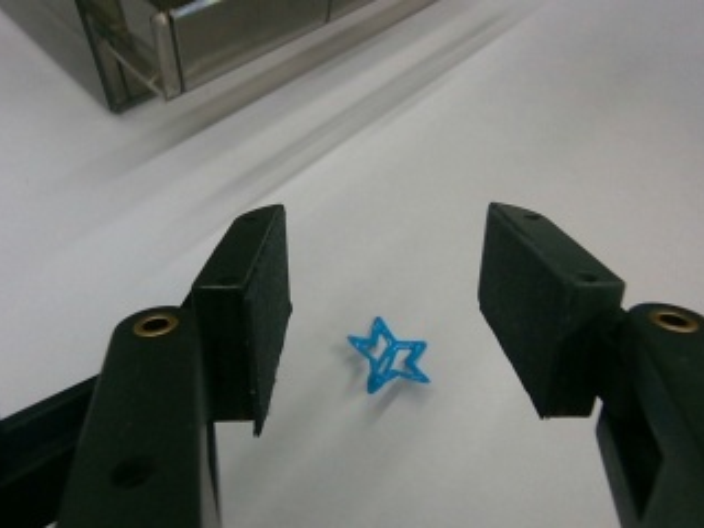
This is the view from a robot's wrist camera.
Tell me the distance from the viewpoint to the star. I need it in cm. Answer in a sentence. It's 16.7 centimetres away.
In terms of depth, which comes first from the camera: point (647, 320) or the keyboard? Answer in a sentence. I don't see any keyboard in this image.
